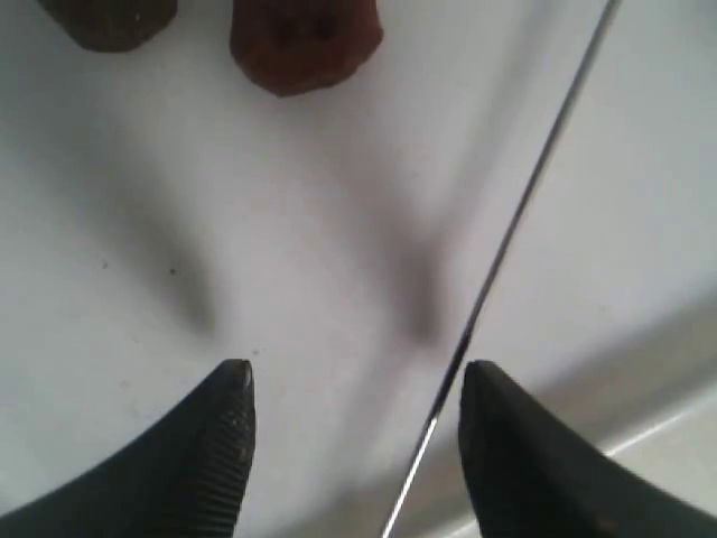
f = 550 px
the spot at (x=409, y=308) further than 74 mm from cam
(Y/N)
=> Y
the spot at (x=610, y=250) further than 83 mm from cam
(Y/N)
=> Y
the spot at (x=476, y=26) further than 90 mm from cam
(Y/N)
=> Y
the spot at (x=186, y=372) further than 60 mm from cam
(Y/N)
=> Y
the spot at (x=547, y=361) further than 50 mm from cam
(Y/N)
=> Y
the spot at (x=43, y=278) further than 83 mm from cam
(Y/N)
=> Y
